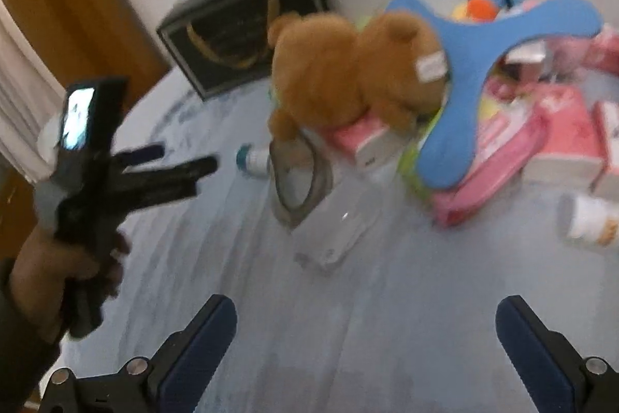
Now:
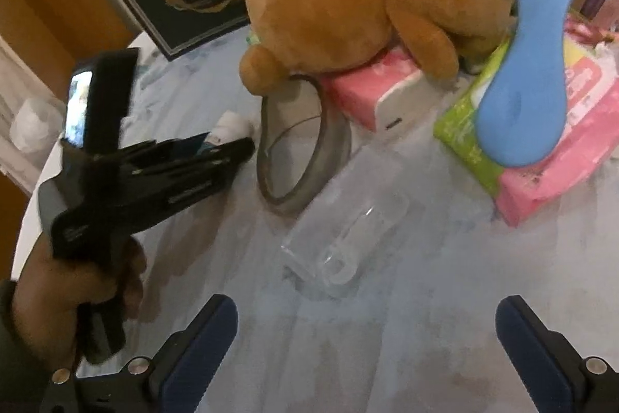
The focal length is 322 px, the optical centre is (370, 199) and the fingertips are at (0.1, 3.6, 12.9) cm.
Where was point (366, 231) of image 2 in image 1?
[349, 231]
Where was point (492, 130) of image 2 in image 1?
[427, 166]
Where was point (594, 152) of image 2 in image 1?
[495, 179]
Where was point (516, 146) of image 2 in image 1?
[440, 176]
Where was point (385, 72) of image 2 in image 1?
[363, 127]
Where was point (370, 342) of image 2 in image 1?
[346, 307]
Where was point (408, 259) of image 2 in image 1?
[376, 249]
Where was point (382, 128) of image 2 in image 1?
[362, 164]
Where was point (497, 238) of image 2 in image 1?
[436, 236]
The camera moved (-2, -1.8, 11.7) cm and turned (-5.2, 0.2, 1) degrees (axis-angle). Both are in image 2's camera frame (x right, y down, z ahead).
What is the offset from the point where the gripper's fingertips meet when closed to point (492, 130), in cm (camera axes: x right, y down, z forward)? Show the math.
Same point in image 1: (427, 166)
Lens distortion: too large to triangulate
Estimated depth ≈ 17.8 cm
Right of the camera ≈ 7.2 cm
Down from the camera ≈ -4.1 cm
From the fingertips = (right, down, depth) − fingertips = (7.2, -4.1, 17.8) − (0.1, 3.6, 12.9) = (7.1, -7.7, 4.9) cm
Is that point where the fingertips would close? no
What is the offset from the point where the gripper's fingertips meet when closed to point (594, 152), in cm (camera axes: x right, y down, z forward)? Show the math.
Same point in image 1: (495, 179)
Lens distortion: too large to triangulate
Estimated depth ≈ 16.2 cm
Right of the camera ≈ 13.8 cm
Down from the camera ≈ -2.9 cm
From the fingertips = (right, down, depth) − fingertips = (13.8, -2.9, 16.2) − (0.1, 3.6, 12.9) = (13.7, -6.5, 3.3) cm
Is that point where the fingertips would close? no
